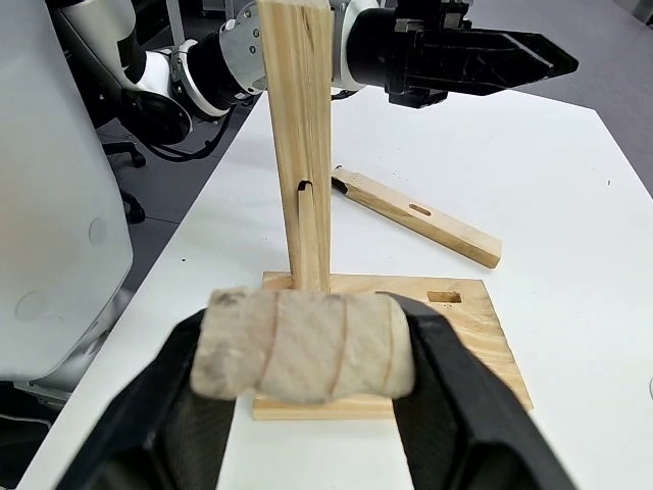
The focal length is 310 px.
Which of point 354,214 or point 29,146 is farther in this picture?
point 354,214

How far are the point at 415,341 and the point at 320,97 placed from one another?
0.434ft

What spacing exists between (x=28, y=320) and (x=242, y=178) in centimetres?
27.5

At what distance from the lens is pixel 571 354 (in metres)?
0.295

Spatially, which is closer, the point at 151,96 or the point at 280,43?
the point at 280,43

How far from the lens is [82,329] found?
0.246 m

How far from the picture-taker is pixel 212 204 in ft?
1.252

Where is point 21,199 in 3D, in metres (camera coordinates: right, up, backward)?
(-0.165, 0.041, -0.170)

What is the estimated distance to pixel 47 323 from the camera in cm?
21.7

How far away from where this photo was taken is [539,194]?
1.390 ft

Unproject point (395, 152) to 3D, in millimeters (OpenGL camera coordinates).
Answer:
(112, 179, -462)

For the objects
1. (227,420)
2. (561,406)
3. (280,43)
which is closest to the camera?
(227,420)

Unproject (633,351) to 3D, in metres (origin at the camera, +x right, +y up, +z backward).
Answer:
(0.306, -0.077, -0.300)

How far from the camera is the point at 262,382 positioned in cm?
6.3

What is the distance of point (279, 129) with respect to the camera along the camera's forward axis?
0.521ft

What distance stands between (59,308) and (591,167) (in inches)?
26.29

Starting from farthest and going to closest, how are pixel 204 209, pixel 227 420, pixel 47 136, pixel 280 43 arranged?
pixel 204 209
pixel 47 136
pixel 280 43
pixel 227 420

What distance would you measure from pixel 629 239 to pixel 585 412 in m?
0.256

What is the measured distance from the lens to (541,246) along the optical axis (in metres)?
0.371

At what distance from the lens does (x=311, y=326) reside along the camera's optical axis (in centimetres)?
6.7

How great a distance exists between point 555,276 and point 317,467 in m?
0.321

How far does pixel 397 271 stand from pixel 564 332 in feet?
0.565

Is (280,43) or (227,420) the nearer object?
(227,420)
